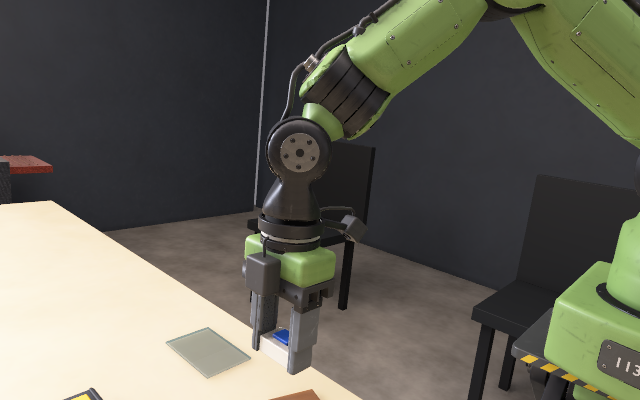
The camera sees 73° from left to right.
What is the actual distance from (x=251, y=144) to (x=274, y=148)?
404.4 centimetres

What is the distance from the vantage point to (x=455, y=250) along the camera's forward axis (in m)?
3.235

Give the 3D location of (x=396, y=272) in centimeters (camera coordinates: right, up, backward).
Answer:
(56.4, -53.4, -321.3)

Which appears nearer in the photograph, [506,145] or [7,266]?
[7,266]

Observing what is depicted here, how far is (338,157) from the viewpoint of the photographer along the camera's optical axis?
8.198 ft

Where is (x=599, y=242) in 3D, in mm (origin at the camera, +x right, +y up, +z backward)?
(1065, -162, -1662)

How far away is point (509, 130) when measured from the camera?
2.897 m

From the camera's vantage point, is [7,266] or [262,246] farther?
[7,266]

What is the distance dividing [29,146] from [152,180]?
36.48 inches

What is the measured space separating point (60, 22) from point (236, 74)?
1481 millimetres

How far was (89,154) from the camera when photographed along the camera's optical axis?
3266 millimetres

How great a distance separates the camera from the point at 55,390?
567mm

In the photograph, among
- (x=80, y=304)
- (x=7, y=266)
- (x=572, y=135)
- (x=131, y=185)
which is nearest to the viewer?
(x=80, y=304)

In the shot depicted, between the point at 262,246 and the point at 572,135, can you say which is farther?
the point at 572,135

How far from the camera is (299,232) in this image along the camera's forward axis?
0.426m

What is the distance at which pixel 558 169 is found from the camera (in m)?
2.719

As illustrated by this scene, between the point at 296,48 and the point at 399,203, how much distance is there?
1814 millimetres

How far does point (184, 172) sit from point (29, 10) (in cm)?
159.5

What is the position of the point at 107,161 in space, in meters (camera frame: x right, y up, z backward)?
(-1.644, 0.298, -3.373)

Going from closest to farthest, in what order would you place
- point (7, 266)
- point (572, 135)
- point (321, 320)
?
point (7, 266) < point (321, 320) < point (572, 135)

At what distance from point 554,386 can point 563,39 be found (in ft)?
1.479

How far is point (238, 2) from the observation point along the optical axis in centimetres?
391.8

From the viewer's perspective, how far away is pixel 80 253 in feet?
3.378
